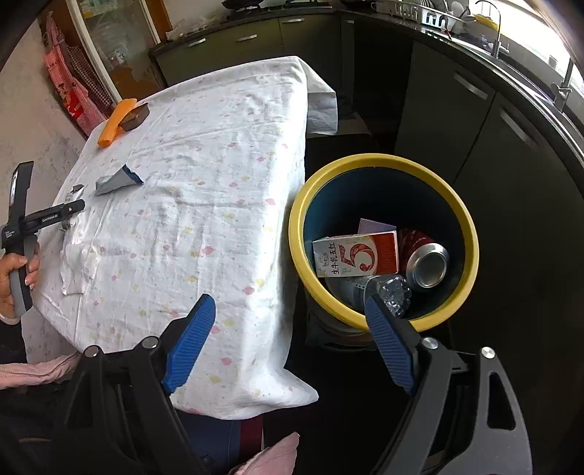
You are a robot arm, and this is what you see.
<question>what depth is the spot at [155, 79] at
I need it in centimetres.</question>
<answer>about 102.4 centimetres</answer>
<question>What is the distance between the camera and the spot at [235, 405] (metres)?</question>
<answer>about 0.132 metres</answer>
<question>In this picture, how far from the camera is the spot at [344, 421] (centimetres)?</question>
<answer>about 57.7 centimetres</answer>
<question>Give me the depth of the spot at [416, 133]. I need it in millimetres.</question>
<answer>about 672 millimetres</answer>
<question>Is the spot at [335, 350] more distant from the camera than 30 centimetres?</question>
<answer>yes</answer>
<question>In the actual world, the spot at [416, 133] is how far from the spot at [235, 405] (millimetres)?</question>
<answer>about 907 millimetres</answer>
